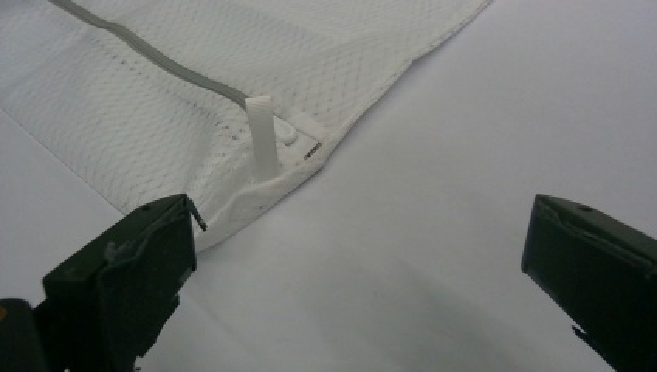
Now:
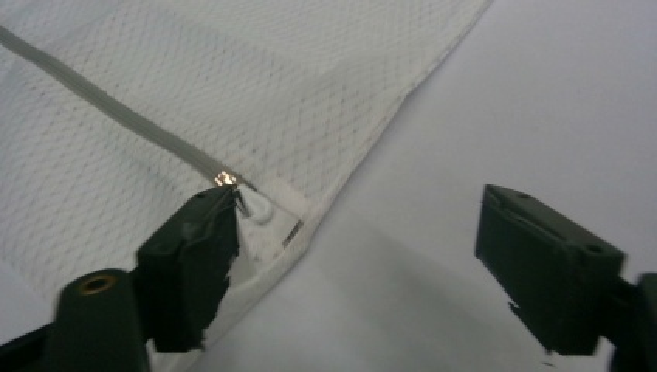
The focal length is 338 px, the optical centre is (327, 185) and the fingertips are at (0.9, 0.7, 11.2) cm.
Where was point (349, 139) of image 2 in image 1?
[364, 88]
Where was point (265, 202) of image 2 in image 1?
[291, 128]
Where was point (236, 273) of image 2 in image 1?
[263, 176]
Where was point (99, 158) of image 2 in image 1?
[153, 98]
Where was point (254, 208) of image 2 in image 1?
[281, 132]
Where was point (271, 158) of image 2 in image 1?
[298, 97]
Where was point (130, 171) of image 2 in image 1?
[179, 106]
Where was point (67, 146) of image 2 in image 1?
[127, 88]
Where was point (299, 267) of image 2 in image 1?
[316, 178]
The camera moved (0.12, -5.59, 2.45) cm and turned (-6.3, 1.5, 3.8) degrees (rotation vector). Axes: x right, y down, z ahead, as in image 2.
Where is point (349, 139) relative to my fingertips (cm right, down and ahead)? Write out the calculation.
Match in image 1: (364, 88)
Lens distortion: small
Corrected for the turn = (364, 88) rotated by (6.3, -1.5, -3.8) degrees = (348, 45)
Parallax in y = 45 − 139 = -94 px
Pixels from centre = 45 − 185 = -140 px
Depth = (focal length × move down − pixels from centre × move ahead) ÷ parallax = (338 × (-5.59) − (-140) × 2.45) ÷ (-94) = (-1889.42 − (-343)) ÷ (-94) = -1546.42 ÷ (-94) = 16.5 cm
Right of the camera = (x − centre x) × depth ÷ focal length = (349 − 327) × 16.5 ÷ 338 = 1.1 cm
Down from the camera = (y − centre y) × depth ÷ focal length = (139 − 185) × 16.5 ÷ 338 = -2.2 cm
Offset = (right, down, depth) − fingertips = (1.1, -2.2, 16.5) − (0.9, 0.7, 11.2) = (0.2, -2.9, 5.3) cm
Between the fingers? no
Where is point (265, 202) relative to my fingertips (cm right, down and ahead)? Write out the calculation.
Match in image 1: (291, 128)
Lens distortion: small
Corrected for the turn = (291, 128) rotated by (6.3, -1.5, -3.8) degrees = (276, 92)
Parallax in y = 92 − 202 = -110 px
Pixels from centre = 92 − 185 = -93 px
Depth = (focal length × move down − pixels from centre × move ahead) ÷ parallax = (338 × (-5.59) − (-93) × 2.45) ÷ (-110) = (-1889.42 − (-227.85)) ÷ (-110) = -1661.57 ÷ (-110) = 15.1 cm
Right of the camera = (x − centre x) × depth ÷ focal length = (265 − 327) × 15.1 ÷ 338 = -2.8 cm
Down from the camera = (y − centre y) × depth ÷ focal length = (202 − 185) × 15.1 ÷ 338 = 0.8 cm
Offset = (right, down, depth) − fingertips = (-2.8, 0.8, 15.1) − (0.9, 0.7, 11.2) = (-3.7, 0.1, 3.9) cm
Between the fingers? no
